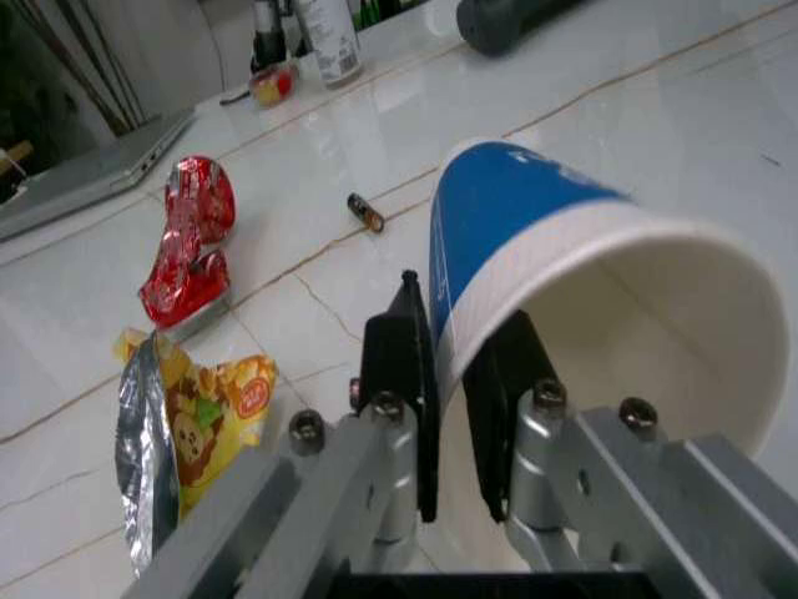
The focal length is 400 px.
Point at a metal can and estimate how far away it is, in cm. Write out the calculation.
Pixel: (328, 38)
Edge pixels: (312, 45), (354, 28)
Span in pixels = sqrt((354 - 312)**2 + (45 - 28)**2) = 45 px
Real span ~ 5.3 cm
Depth = focal length * real span / span in pixels = 400 * 5.3 / 45 = 47.1 cm
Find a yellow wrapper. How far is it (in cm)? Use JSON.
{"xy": [217, 406], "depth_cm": 18.2}
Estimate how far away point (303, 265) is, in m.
0.28
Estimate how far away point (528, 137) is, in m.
0.28
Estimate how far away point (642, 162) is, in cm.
22.9
